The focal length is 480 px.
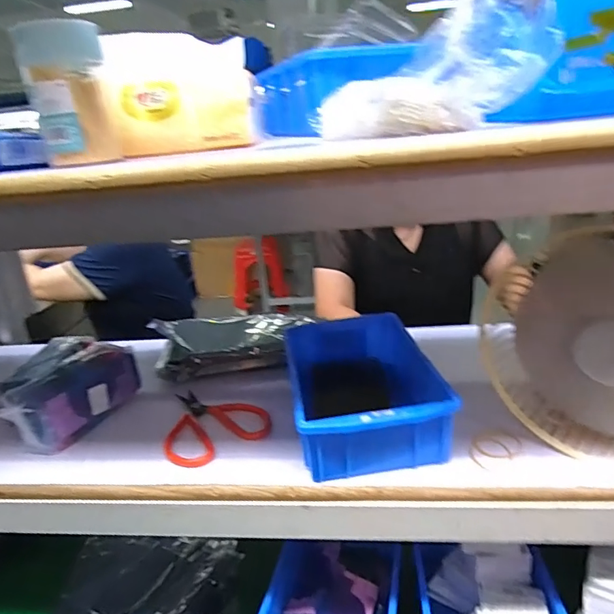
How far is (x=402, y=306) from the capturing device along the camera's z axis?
3.512ft

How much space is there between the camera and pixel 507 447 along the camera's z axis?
0.42 metres

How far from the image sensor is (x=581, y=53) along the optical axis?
29.7 centimetres

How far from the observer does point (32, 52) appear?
281mm

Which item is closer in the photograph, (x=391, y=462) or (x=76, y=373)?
(x=391, y=462)

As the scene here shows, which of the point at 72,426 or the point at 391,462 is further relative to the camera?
the point at 72,426

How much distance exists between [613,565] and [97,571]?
0.58 metres

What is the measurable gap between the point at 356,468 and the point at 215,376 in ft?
0.81

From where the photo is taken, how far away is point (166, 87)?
33.4 cm

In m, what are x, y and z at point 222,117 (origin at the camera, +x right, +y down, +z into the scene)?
(-0.059, -0.131, 0.334)

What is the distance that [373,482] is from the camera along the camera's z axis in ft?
1.30

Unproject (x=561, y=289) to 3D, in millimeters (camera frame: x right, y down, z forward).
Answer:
(205, -14, 388)

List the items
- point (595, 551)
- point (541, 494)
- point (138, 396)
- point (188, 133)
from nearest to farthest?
point (188, 133)
point (541, 494)
point (595, 551)
point (138, 396)

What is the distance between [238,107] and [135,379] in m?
0.34

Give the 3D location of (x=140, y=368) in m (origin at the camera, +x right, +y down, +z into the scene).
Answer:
(-0.190, 0.069, 0.548)

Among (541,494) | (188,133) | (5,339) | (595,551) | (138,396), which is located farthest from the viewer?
(5,339)

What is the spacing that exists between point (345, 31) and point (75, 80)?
0.25 meters

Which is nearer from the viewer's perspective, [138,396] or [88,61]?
[88,61]

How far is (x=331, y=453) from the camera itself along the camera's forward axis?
388 mm

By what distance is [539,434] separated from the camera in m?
0.42

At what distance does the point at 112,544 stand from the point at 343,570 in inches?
12.25

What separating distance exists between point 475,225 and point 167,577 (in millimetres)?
860

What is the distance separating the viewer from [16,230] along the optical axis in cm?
122.7
